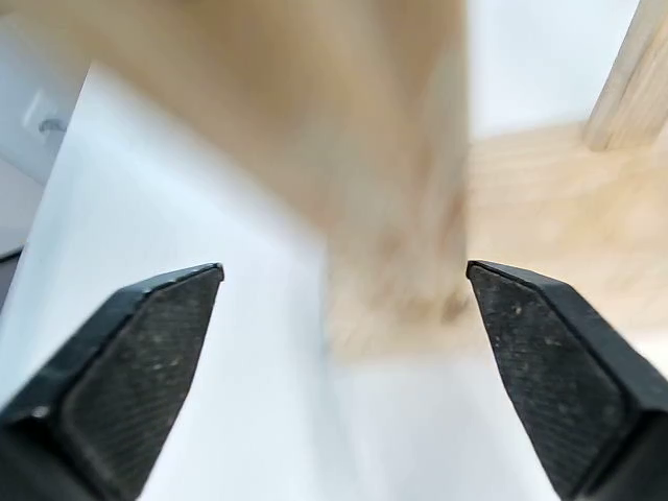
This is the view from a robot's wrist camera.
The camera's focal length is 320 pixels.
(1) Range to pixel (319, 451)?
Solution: roughly 0.138 m
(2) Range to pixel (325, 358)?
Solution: roughly 0.159 m
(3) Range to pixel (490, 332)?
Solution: roughly 0.089 m
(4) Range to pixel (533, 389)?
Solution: roughly 0.069 m
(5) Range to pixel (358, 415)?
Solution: roughly 0.141 m
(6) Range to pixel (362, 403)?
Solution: roughly 0.143 m
